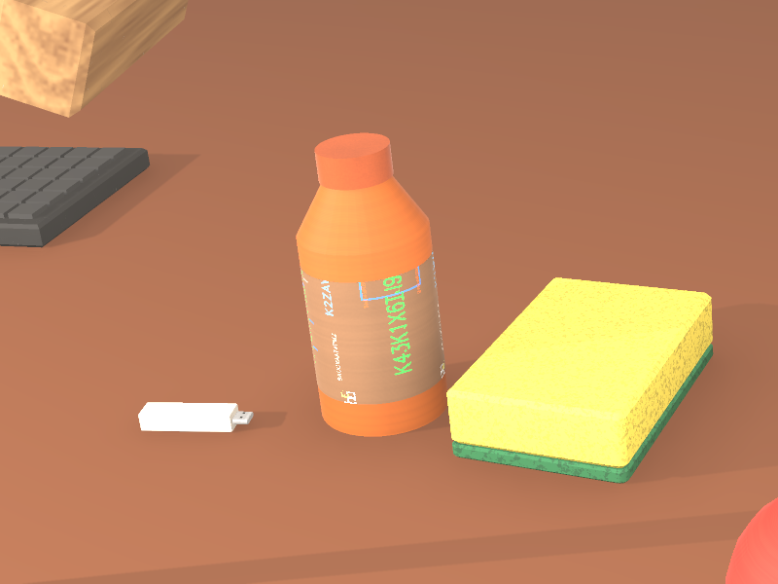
The distance separating the bottle at x=371, y=294 and the plug at x=193, y=417 is roughly 10 cm.
From where the picture was taken, the sponge at x=583, y=379 is about 60 cm away.
Seen from the camera, the plug at x=193, y=417 lies at a depth of 65 cm.
From where the picture was taken, the bottle at x=371, y=294 is about 61 cm away.
The camera sees the spot at pixel x=604, y=275 at a depth of 76 cm.
In the real scene, the spot at pixel x=503, y=383 and the sponge at x=583, y=379 are separated by 3 cm, point to point.
Measured from the camera, the spot at pixel x=776, y=506 is 45 cm away.
Of the spot at pixel x=485, y=337 and the spot at pixel x=339, y=282, the camera is farther from the spot at pixel x=485, y=337.
